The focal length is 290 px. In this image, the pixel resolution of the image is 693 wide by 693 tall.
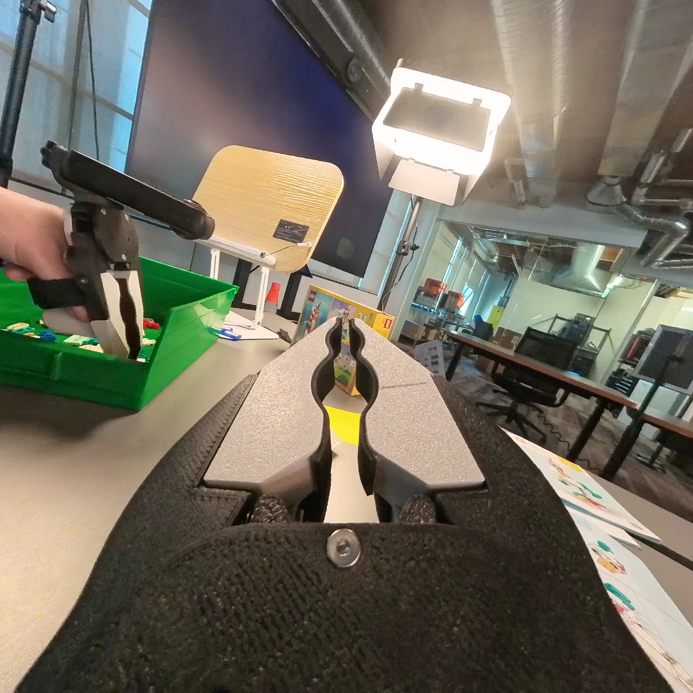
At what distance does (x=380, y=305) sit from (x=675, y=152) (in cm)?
399.9

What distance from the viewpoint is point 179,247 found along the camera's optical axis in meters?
2.712

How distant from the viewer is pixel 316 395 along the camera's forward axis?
8.9 centimetres

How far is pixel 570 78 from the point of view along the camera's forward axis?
2301 mm

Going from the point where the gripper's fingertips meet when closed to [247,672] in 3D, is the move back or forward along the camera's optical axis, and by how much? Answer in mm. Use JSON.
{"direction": "back", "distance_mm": 115}

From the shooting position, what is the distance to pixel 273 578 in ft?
0.153

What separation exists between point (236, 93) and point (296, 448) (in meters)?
1.774

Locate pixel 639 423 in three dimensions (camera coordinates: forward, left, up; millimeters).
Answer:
(1642, -1656, -433)

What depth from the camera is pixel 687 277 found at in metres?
4.317

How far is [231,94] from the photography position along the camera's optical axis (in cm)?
130.3

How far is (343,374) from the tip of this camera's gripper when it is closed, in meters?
0.336

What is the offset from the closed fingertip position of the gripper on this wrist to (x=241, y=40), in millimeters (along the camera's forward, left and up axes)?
(1103, 453, 1306)

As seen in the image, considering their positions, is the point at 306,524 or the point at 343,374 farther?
the point at 343,374

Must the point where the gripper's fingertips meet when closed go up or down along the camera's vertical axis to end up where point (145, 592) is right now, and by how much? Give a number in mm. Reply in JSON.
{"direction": "down", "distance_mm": 52}

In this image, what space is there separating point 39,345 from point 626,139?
4.175 meters

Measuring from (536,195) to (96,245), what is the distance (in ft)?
17.505

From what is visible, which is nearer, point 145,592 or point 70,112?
point 145,592

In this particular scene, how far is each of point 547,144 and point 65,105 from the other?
4045 mm

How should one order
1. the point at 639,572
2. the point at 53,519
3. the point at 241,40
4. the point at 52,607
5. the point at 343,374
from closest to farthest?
1. the point at 52,607
2. the point at 53,519
3. the point at 639,572
4. the point at 343,374
5. the point at 241,40

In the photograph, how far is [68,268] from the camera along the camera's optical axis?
9.82 inches

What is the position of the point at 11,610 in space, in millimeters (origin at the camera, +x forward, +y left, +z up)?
(120, 139, -109)

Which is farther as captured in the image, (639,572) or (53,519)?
(639,572)

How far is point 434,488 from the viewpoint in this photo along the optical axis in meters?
0.063

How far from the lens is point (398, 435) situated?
0.075 metres

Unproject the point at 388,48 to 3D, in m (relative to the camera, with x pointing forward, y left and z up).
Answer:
(2.888, -0.414, 2.963)

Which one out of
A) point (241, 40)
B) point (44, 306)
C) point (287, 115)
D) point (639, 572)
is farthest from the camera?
point (287, 115)

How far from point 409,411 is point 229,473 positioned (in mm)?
49
